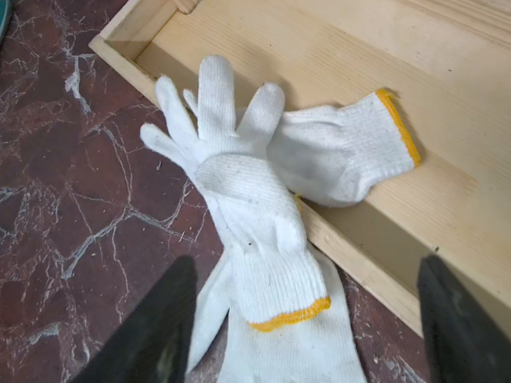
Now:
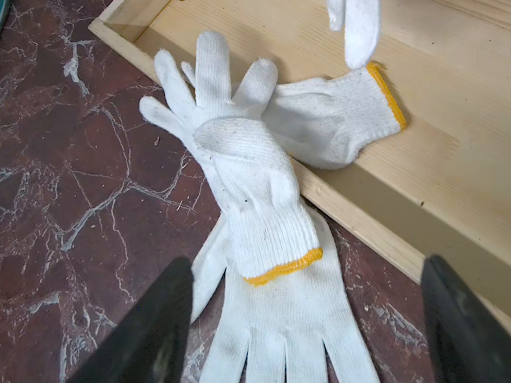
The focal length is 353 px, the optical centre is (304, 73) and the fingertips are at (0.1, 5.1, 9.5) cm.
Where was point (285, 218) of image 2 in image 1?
[291, 264]
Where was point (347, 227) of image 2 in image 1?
[358, 280]
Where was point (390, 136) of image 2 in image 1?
[403, 174]
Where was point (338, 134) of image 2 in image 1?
[348, 170]
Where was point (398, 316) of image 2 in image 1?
[410, 371]
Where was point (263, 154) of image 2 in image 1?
[268, 199]
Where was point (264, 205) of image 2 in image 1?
[269, 250]
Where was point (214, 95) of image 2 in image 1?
[217, 126]
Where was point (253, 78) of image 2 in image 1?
[259, 106]
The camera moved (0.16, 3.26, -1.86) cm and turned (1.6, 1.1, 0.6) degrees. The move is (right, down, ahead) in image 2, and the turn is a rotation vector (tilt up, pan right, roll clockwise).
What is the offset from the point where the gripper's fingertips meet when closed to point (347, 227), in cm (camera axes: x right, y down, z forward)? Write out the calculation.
Same point in image 1: (358, 280)
Lens distortion: small
Corrected for the turn = (358, 280) rotated by (-1.6, -1.1, -0.6) degrees = (354, 292)
Disparity in y = 292 − 227 = 65 px
Pixels from centre = 292 − 73 = 219 px
Depth = (focal length × move down − pixels from centre × move ahead) / disparity = (353 × 3.26 − 219 × (-1.86)) / 65 = (1150.78 − (-407.34)) / 65 = 1558.12 / 65 = 24.0 cm
Right of the camera ≈ 3.0 cm
Down from the camera ≈ 9.8 cm
Offset = (right, down, depth) − fingertips = (3.0, 9.8, 24.0) − (0.1, 5.1, 9.5) = (2.9, 4.7, 14.5) cm
If I closed now, would that point be between the fingertips? no
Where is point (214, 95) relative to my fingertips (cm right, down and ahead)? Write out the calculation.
Same point in image 1: (217, 126)
Lens distortion: small
Corrected for the turn = (217, 126) rotated by (-1.6, -1.1, -0.6) degrees = (210, 137)
Disparity in y = 137 − 95 = 42 px
Pixels from centre = 137 − 73 = 64 px
Depth = (focal length × move down − pixels from centre × move ahead) / disparity = (353 × 3.26 − 64 × (-1.86)) / 42 = (1150.78 − (-119.04)) / 42 = 1269.82 / 42 = 30.2 cm
Right of the camera = (x − centre x) × depth / focal length = (214 − 304) × 30.2 / 353 = -7.7 cm
Down from the camera = (y − centre y) × depth / focal length = (95 − 73) × 30.2 / 353 = 1.9 cm
Offset = (right, down, depth) − fingertips = (-7.7, 1.9, 30.2) − (0.1, 5.1, 9.5) = (-7.8, -3.2, 20.7) cm
If I closed now, would that point be between the fingertips? no
